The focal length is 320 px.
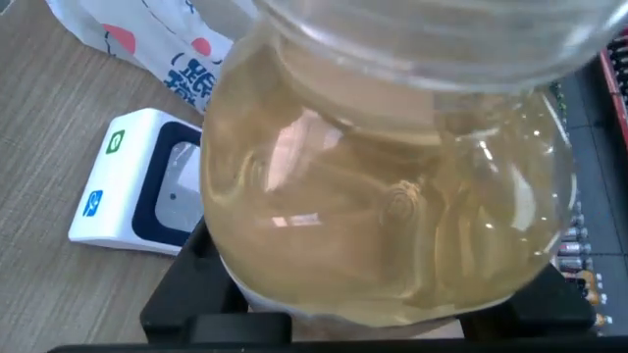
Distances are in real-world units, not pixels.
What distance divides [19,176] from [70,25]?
11.4 cm

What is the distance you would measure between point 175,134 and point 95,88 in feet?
0.264

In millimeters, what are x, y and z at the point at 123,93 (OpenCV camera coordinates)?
(-154, -66, 259)

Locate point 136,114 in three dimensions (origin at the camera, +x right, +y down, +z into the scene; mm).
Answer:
(-124, -43, 224)

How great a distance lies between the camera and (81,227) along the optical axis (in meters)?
0.202

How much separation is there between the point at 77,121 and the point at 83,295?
0.124 meters

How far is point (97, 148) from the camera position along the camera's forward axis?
238 mm

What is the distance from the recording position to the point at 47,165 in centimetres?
21.2

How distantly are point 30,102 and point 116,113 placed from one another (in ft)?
0.172

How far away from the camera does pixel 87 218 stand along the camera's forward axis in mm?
203

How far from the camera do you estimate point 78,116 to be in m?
0.232

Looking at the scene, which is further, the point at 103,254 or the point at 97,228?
the point at 103,254

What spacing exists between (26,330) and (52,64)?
177mm

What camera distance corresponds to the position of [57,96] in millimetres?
223

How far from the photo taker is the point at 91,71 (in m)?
0.242

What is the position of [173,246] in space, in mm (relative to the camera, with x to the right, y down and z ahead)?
(-91, 48, 210)

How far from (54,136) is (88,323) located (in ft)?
0.430

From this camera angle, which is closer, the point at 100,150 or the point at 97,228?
the point at 97,228

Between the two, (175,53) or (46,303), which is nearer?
(46,303)

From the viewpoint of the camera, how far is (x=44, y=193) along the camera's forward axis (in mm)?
209

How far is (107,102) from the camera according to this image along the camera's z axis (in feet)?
0.815
